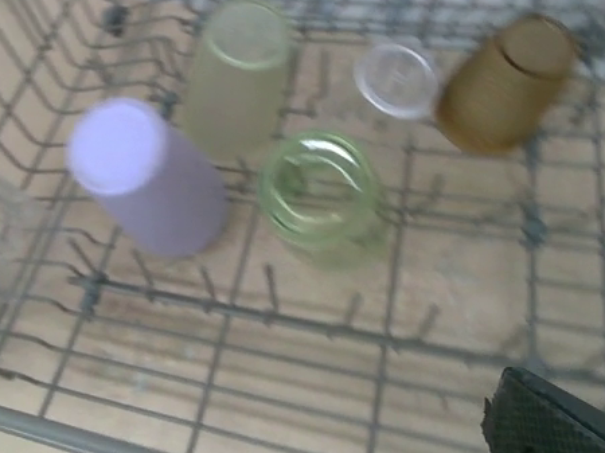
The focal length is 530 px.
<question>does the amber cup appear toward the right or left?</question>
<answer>right</answer>
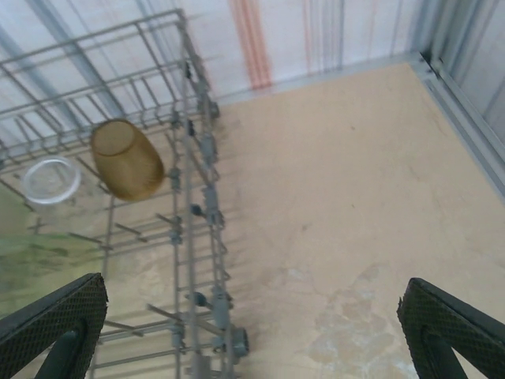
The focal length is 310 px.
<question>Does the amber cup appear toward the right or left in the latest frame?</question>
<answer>left</answer>
